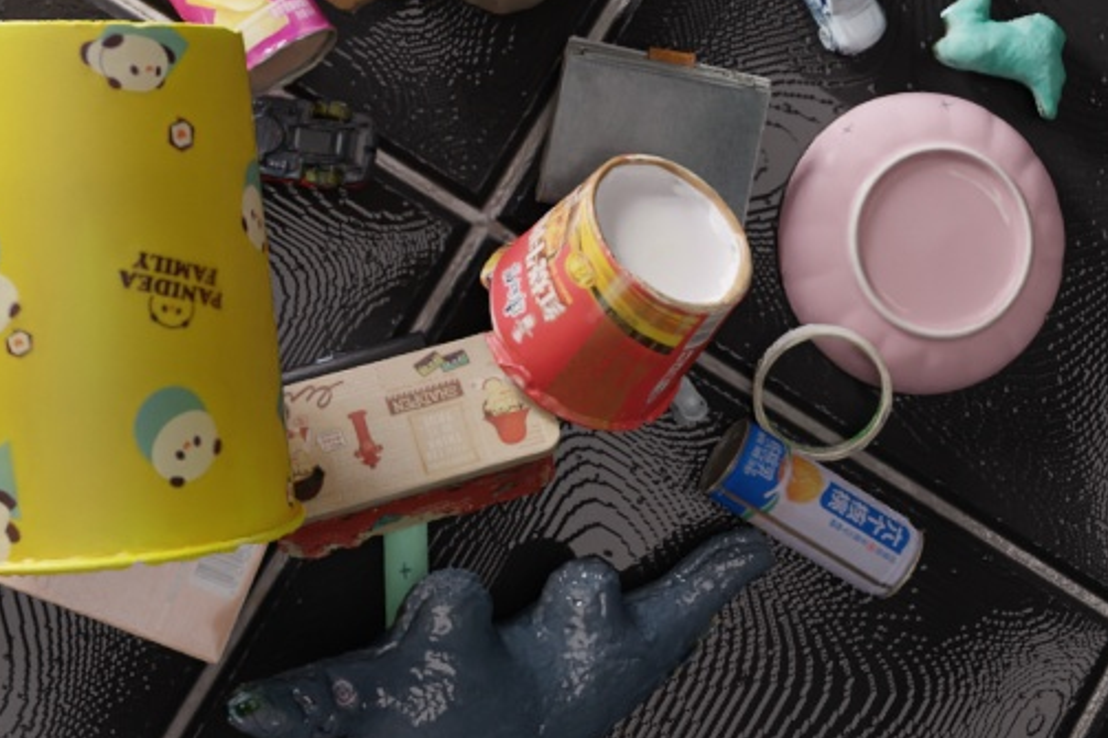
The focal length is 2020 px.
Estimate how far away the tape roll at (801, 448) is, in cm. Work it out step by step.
Endpoints: (750, 391), (895, 391)
Physical size ≈ 9.0 cm
Apparent size = 895 - 750 = 145 px
Depth = focal length * physical size / apparent size = 2020 * 9.0 / 145 = 125.4 cm
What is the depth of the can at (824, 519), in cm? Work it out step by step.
Endpoints: (715, 448), (914, 572)
Physical size ≈ 14.4 cm
Apparent size = sqrt((914 - 715)^2 + (572 - 448)^2) = 234 px
Depth = focal length * physical size / apparent size = 2020 * 14.4 / 234 = 124.3 cm
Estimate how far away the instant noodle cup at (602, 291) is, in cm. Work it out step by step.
Endpoints: (717, 192), (520, 391)
Physical size ≈ 16.1 cm
Apparent size = sqrt((717 - 520)^2 + (391 - 192)^2) = 280 px
Depth = focal length * physical size / apparent size = 2020 * 16.1 / 280 = 116.2 cm
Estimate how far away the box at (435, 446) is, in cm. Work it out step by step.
Endpoints: (294, 496), (559, 423)
Physical size ≈ 15.9 cm
Apparent size = sqrt((559 - 294)^2 + (496 - 423)^2) = 275 px
Depth = focal length * physical size / apparent size = 2020 * 15.9 / 275 = 116.8 cm
